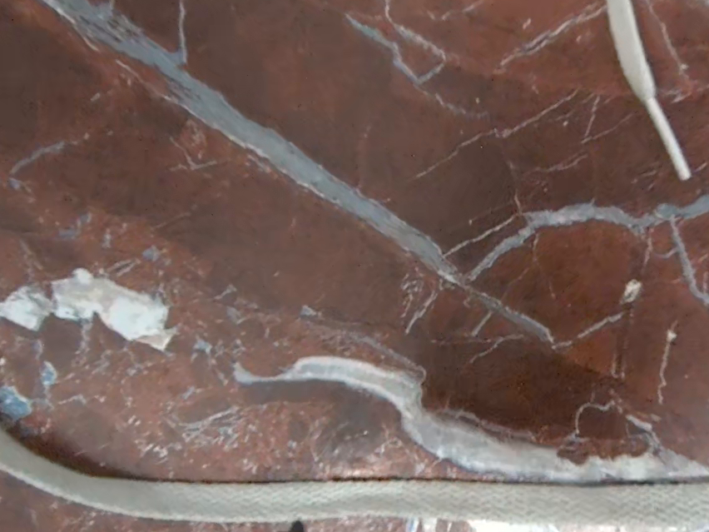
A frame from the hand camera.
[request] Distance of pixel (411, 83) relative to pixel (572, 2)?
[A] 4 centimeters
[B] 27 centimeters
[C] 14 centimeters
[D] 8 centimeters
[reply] A
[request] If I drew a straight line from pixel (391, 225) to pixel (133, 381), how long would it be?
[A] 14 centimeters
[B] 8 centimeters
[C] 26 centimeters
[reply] B
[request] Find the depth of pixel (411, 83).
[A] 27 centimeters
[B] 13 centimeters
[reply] B
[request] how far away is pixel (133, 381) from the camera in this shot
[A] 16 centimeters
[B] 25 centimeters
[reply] A
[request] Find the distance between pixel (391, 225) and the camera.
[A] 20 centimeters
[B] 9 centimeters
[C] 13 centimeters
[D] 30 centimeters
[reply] C
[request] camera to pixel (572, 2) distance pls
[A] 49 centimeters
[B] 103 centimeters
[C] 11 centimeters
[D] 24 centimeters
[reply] C
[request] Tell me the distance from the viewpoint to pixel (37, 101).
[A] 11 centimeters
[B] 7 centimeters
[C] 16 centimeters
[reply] C
